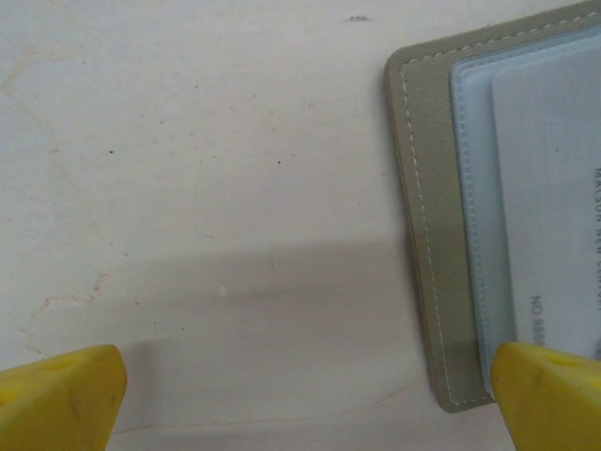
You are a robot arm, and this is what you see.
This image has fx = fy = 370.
**Question:** So if I just push forward from here, do I pass within 3 centimetres of the VIP card at (554, 188)? Return a boolean.
**Answer:** False

**Question:** In the approach direction, what's the distance between the fingertips and the VIP card at (554, 188)? In centimetres, please.
**Answer:** Approximately 1.5 centimetres

